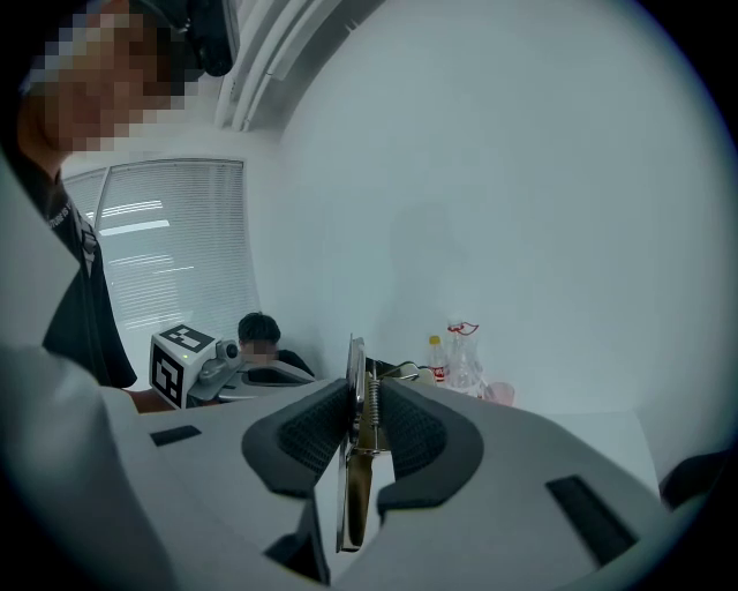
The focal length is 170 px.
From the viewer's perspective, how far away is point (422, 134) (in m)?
0.316

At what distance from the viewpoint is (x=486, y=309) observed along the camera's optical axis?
347 mm

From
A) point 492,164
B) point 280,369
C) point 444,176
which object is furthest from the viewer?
point 444,176

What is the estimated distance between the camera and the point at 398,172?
404mm

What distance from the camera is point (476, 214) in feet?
1.060

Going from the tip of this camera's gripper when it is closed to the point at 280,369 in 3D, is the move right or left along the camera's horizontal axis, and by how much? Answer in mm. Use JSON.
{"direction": "left", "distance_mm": 99}

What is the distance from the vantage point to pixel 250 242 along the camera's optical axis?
100.5 centimetres

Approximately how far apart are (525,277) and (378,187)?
1.439ft

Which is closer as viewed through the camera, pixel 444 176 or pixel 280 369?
pixel 280 369

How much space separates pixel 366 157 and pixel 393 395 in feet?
1.909

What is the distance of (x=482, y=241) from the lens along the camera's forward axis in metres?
0.330

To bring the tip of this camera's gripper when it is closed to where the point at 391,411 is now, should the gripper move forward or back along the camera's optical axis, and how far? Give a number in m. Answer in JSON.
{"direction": "back", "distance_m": 0.024}

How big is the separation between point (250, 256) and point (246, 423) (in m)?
1.249

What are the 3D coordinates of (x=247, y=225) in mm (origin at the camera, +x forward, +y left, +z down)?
(997, 815, -450)

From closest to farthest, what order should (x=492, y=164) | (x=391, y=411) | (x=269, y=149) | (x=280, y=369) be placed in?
(x=391, y=411)
(x=280, y=369)
(x=492, y=164)
(x=269, y=149)

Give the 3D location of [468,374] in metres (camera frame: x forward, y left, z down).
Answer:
(0.355, -0.237, 0.194)

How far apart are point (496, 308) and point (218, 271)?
1.367m

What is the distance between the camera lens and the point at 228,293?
3.087 ft

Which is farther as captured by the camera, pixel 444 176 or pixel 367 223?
pixel 367 223

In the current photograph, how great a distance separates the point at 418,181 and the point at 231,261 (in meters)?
1.161

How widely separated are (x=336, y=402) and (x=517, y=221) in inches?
16.61

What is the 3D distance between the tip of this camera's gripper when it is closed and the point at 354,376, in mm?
13

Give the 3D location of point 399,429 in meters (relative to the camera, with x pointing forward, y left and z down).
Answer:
(0.074, -0.016, 0.069)

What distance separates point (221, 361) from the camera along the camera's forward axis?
0.157m

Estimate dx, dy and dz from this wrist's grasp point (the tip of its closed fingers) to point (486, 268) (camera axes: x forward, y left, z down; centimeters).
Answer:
(22.8, -26.3, -10.5)

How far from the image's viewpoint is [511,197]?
26.3cm

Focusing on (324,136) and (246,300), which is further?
(246,300)
